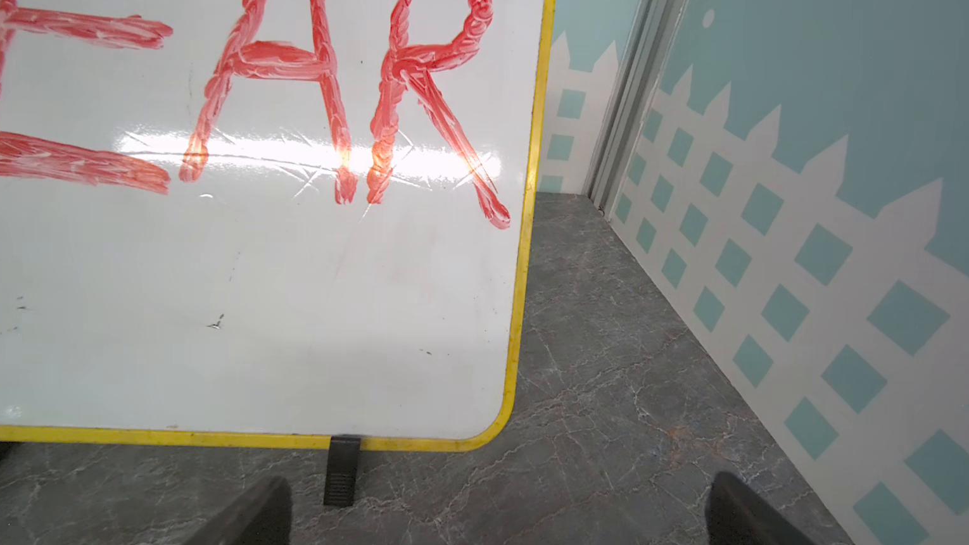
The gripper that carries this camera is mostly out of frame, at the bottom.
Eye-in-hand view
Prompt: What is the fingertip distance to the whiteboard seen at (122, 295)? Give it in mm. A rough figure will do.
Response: approx. 195mm

